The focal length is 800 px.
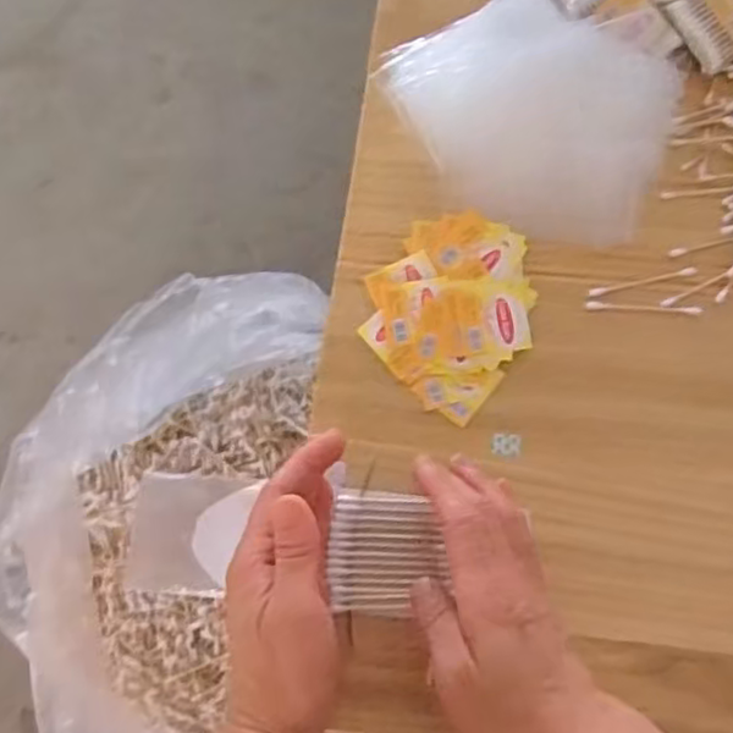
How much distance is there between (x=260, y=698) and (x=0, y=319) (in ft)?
2.78

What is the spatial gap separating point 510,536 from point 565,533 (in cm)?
5.4

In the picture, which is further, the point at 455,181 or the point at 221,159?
the point at 221,159

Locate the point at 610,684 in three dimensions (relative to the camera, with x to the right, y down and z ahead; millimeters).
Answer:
(124, 160, 411)

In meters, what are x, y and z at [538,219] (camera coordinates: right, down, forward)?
(0.110, -0.094, 0.496)

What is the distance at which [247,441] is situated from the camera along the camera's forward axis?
2.704 feet

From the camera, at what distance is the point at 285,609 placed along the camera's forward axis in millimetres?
360

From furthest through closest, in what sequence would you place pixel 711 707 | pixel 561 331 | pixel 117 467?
1. pixel 117 467
2. pixel 561 331
3. pixel 711 707

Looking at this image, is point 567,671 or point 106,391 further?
point 106,391

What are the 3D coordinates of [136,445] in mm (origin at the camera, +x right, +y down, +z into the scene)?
(-240, 81, 862)

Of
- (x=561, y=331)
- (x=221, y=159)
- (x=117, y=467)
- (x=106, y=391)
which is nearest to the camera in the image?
(x=561, y=331)

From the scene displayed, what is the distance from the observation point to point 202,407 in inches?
34.37

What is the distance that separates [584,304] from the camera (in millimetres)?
479

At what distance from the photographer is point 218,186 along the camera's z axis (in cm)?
109.7

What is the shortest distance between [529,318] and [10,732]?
0.78m

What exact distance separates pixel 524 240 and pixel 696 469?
0.551 ft

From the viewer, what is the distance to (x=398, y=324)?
1.546ft

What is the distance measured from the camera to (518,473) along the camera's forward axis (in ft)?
1.47

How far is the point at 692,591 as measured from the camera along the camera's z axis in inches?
16.86

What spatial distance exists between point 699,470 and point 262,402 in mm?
493

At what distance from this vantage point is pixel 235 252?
1.05 meters

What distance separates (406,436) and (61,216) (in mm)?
806

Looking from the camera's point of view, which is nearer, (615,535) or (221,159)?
(615,535)
